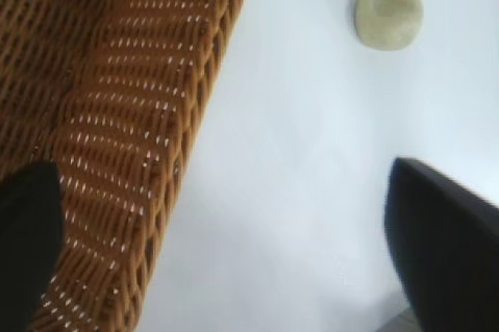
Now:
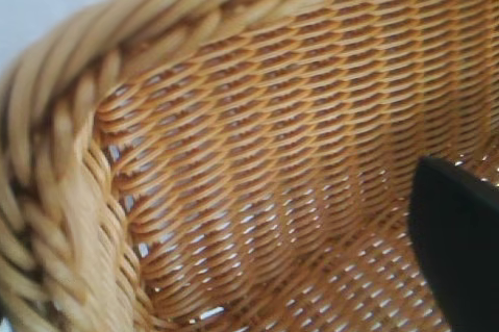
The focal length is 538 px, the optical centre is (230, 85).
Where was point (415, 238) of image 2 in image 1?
on the gripper
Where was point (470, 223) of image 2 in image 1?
on the gripper
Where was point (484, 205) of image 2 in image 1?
on the gripper
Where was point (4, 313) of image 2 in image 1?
on the gripper
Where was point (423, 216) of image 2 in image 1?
on the gripper
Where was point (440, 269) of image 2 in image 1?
on the gripper
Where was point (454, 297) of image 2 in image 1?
on the gripper
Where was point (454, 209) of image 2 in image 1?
on the gripper
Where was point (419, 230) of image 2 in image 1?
on the gripper
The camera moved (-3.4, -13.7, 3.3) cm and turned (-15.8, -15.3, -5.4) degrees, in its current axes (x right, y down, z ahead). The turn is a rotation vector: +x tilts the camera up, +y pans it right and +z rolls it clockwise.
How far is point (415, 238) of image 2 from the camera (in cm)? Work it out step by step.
Same point in image 1: it moves with the camera, so can't triangulate
Depth ≈ 12.3 cm
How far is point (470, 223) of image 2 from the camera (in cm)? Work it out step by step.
Same point in image 1: it moves with the camera, so can't triangulate
Depth ≈ 9.9 cm
